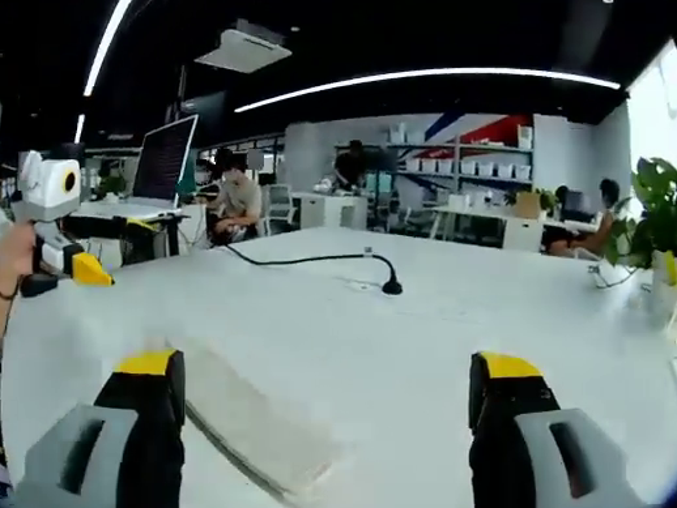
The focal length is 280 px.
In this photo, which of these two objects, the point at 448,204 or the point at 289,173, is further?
the point at 289,173

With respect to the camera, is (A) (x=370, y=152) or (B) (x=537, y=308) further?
(A) (x=370, y=152)

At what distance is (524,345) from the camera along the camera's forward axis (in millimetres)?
298

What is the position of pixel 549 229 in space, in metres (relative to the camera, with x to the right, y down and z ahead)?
(2.157, -0.202, 2.213)

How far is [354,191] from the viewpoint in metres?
4.327

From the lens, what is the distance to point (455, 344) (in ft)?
1.059

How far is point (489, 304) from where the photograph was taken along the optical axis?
1.416 feet

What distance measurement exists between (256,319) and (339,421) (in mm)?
212

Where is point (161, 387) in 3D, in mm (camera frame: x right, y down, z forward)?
(-62, 49, 75)

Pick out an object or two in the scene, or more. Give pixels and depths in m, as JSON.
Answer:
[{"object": "case", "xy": [246, 421], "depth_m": 0.194}, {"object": "monitor", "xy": [161, 161], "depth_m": 0.630}]

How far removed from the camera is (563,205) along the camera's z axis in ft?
7.059

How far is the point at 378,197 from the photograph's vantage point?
404.2 cm

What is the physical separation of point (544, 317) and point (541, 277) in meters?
0.265

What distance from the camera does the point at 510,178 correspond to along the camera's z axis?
3.797m

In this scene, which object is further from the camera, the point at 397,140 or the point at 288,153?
the point at 288,153

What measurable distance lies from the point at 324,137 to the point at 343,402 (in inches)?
229.71

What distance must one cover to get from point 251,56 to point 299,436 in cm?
360.3

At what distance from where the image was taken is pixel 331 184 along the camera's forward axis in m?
4.837
